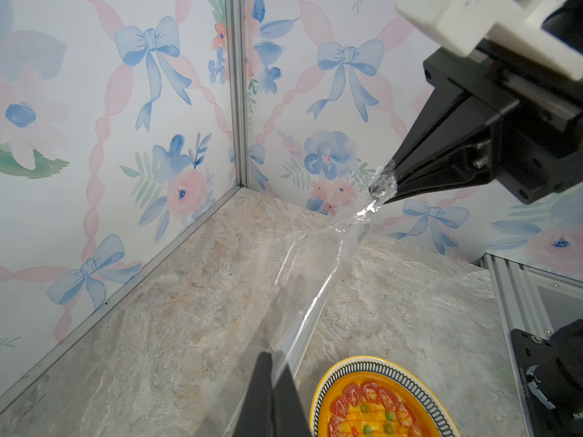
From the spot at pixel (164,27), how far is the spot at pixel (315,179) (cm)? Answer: 49.7
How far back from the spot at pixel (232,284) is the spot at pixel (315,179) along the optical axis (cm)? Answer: 23.4
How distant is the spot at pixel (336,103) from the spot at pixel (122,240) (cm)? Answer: 57.7
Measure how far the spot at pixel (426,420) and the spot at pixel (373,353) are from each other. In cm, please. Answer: 10.7
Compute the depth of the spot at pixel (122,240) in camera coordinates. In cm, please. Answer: 48.5
